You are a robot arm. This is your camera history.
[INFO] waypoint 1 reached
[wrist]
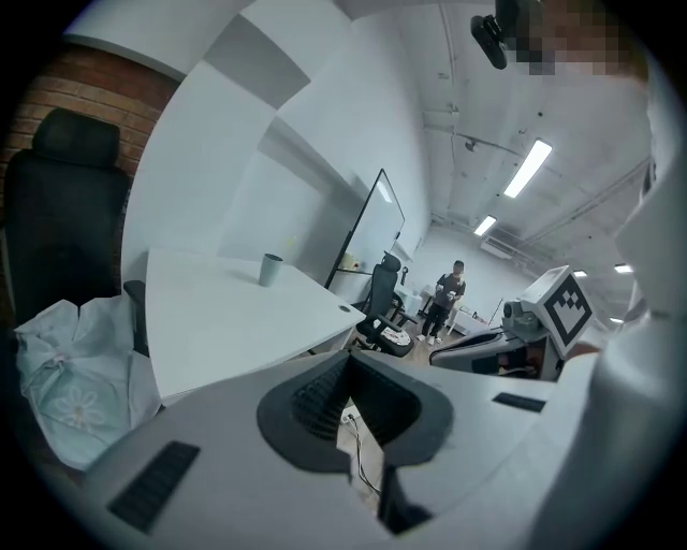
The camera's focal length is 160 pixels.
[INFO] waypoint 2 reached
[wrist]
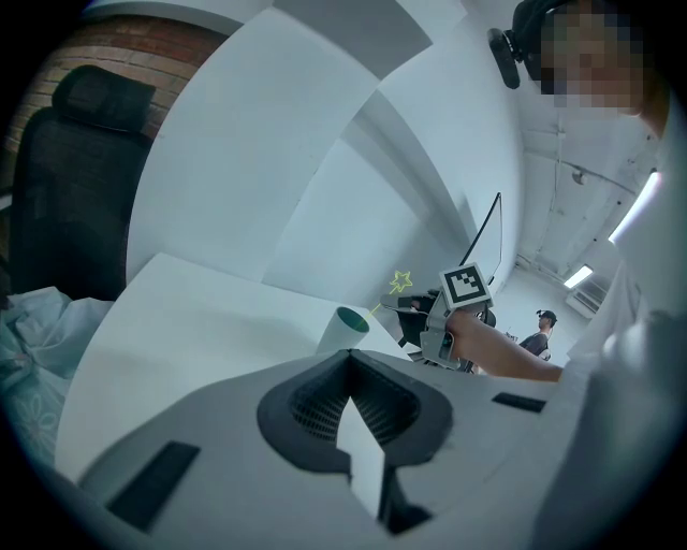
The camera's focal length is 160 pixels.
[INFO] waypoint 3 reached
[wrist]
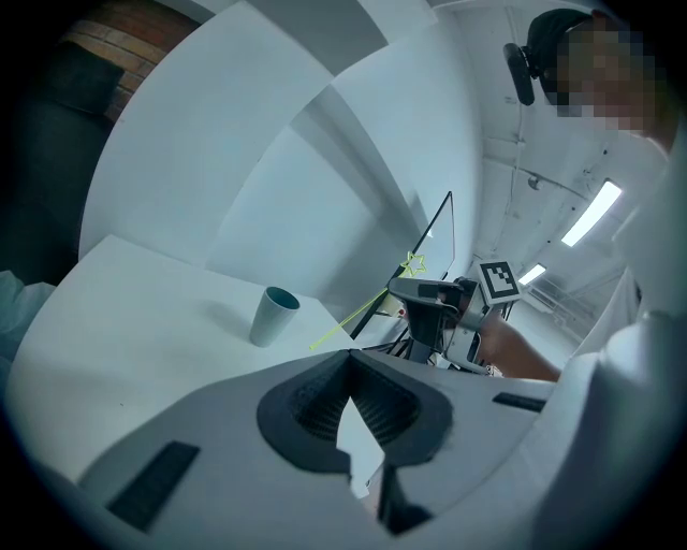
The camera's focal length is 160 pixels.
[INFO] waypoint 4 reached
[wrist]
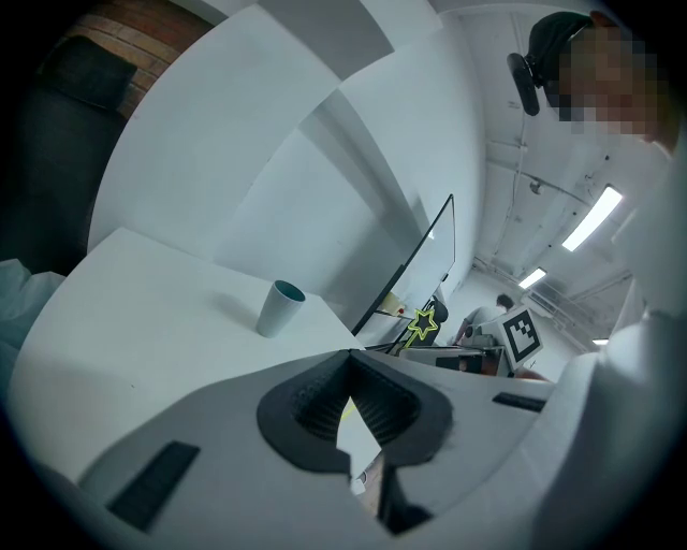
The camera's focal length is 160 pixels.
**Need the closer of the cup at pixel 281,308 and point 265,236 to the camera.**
the cup at pixel 281,308

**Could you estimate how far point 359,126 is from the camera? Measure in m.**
0.53 m

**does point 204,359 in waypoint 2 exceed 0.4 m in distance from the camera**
no

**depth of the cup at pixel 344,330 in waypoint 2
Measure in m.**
0.29 m

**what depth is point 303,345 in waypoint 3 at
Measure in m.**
0.41 m

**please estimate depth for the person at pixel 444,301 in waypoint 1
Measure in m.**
2.93 m

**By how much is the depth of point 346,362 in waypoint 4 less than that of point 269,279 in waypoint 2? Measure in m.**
0.57 m

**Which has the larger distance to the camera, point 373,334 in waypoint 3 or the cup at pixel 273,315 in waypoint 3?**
point 373,334 in waypoint 3

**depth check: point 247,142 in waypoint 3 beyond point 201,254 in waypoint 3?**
no

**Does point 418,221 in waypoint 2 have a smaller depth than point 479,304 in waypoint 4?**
yes

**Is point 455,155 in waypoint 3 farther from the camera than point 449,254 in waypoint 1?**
no

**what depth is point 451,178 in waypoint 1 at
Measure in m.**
2.62 m

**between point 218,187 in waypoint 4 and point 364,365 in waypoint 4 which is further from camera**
point 218,187 in waypoint 4

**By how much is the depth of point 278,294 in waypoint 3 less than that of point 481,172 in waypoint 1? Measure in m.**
1.79 m

